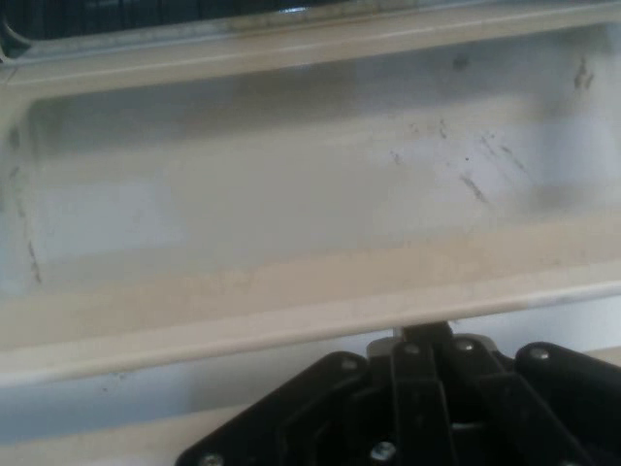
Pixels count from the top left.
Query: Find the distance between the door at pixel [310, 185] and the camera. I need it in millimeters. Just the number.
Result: 371
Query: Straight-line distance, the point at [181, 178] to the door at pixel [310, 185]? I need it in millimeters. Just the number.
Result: 83
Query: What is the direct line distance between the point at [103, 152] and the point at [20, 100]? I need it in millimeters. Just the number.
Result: 58
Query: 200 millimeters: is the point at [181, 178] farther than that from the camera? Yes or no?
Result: Yes
